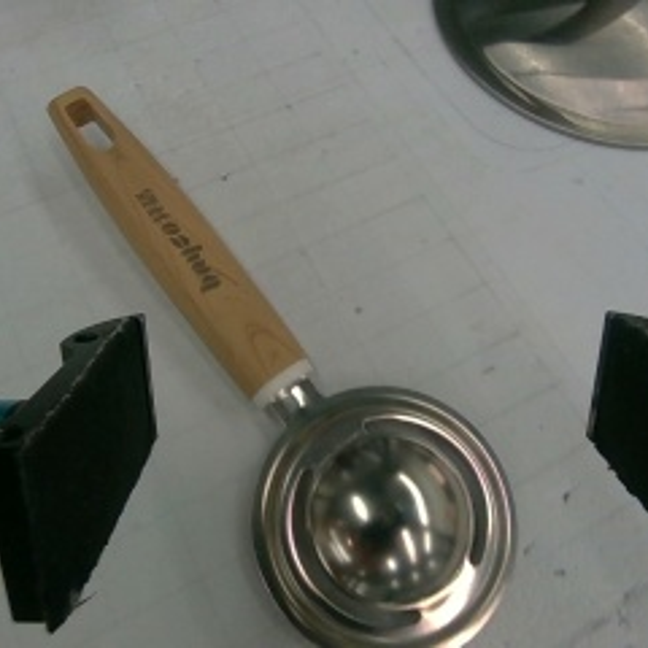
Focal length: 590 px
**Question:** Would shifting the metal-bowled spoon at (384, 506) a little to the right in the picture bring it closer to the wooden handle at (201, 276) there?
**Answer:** No

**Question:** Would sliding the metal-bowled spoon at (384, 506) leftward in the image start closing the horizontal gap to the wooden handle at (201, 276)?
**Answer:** Yes

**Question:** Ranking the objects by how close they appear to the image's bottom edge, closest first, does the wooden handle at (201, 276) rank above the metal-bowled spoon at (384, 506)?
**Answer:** No

